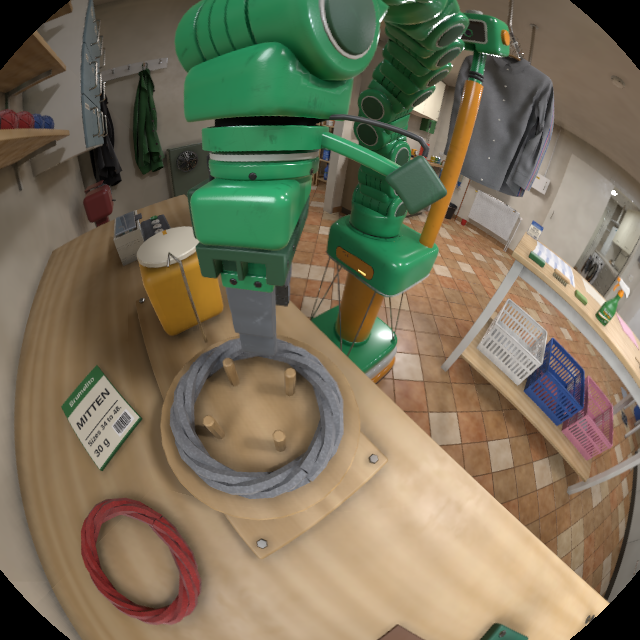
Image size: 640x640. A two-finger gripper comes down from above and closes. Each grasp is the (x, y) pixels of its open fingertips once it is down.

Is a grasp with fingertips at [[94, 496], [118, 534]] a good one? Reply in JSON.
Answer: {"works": true}

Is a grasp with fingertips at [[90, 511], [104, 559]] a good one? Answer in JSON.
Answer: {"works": false, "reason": "slips"}

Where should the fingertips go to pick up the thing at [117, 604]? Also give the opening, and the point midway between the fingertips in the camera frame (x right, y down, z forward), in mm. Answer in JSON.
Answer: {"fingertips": [[111, 491], [122, 525]], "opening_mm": 45, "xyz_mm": [-234, 217, 149]}

